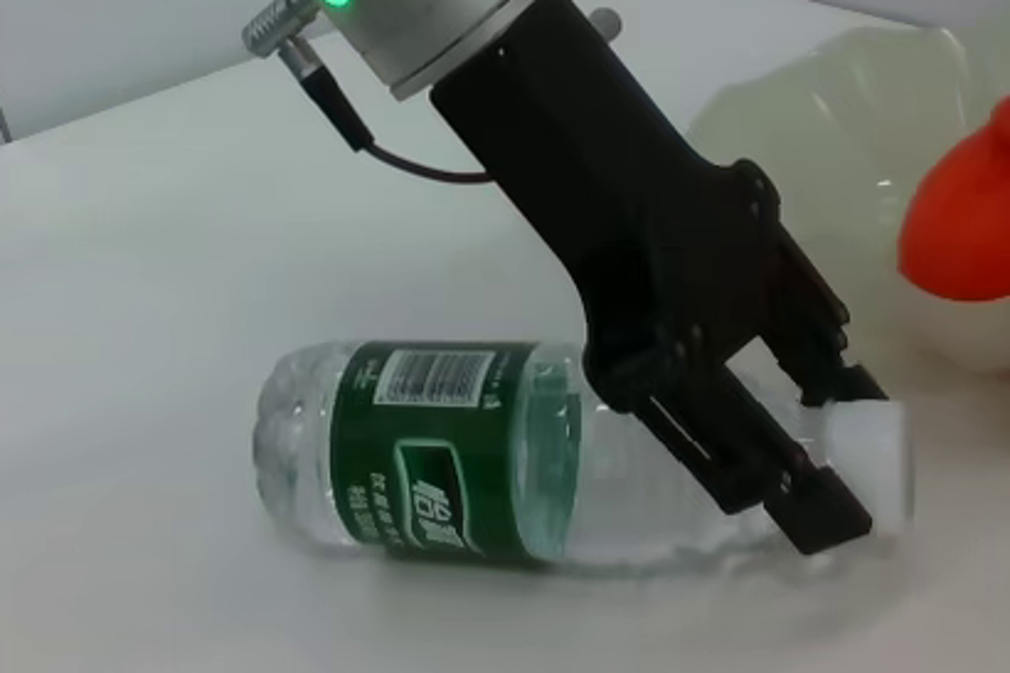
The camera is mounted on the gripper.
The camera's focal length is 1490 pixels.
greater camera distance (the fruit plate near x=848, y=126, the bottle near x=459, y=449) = fruit plate
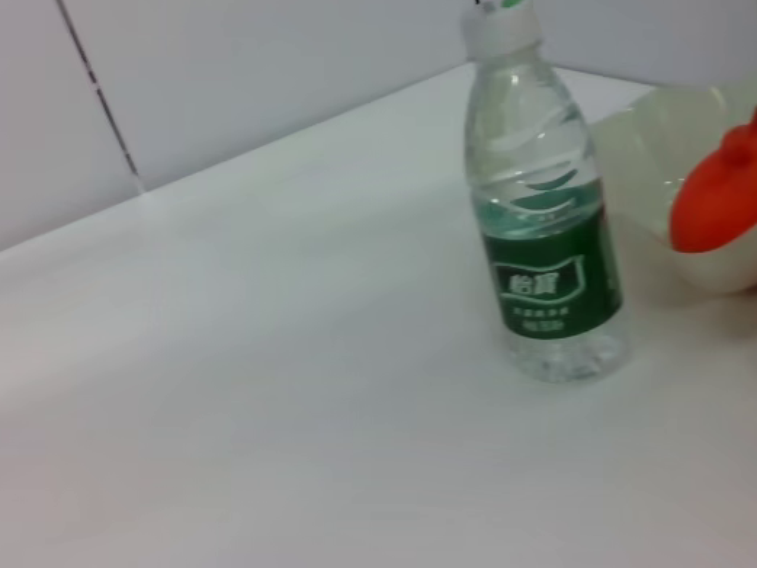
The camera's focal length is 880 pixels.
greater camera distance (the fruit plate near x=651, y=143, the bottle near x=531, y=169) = fruit plate
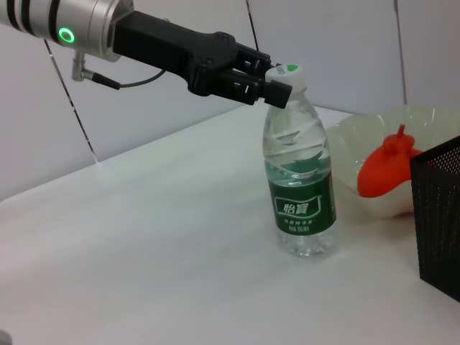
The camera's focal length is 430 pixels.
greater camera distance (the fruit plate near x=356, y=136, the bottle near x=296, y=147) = fruit plate
